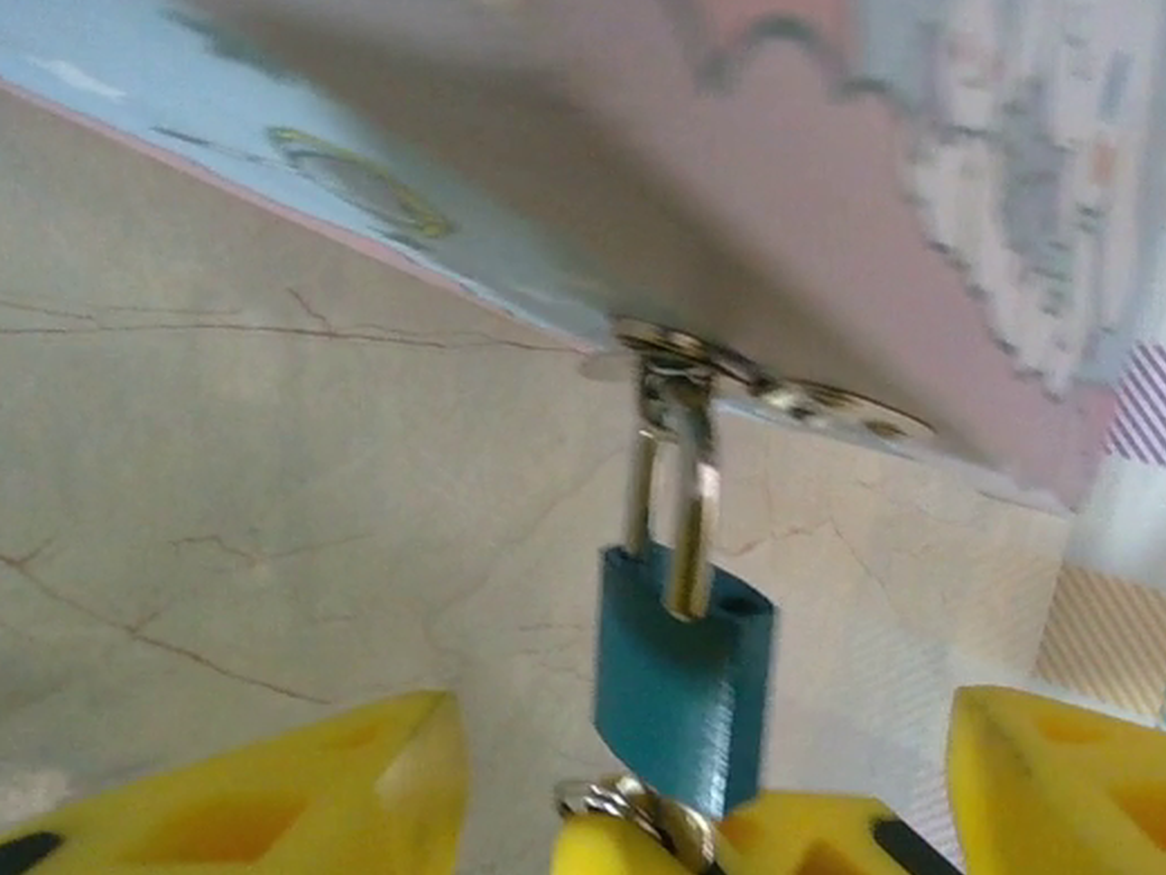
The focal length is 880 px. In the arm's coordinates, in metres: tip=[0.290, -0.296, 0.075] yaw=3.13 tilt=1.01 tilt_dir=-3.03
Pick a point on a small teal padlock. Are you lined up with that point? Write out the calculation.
Small teal padlock: pixel (689, 633)
Going straight down, the gripper lands at: (670, 720)
Error right in the image ≈ 0.003 m
Error up in the image ≈ 0.010 m
Image right, in the arm's axes = (cos(yaw), sin(yaw)) = (cos(3.13), sin(3.13)) = (-1.000, 0.012)
Image up, in the arm's axes = (-sin(yaw), cos(yaw)) = (-0.012, -1.000)
Move = error right * image right + error up * image up = 0.003 * (-1.000, 0.012) + 0.010 * (-0.012, -1.000) = (-0.003, -0.010) m
New position = tip + move = (0.290, -0.296) + (-0.003, -0.010) = (0.287, -0.306) m
Distance to move = sqrt((-0.003)^2 + (-0.010)^2) = 0.010 m
Lined up (within 0.02 m)? 0.010 < 0.02, so yes
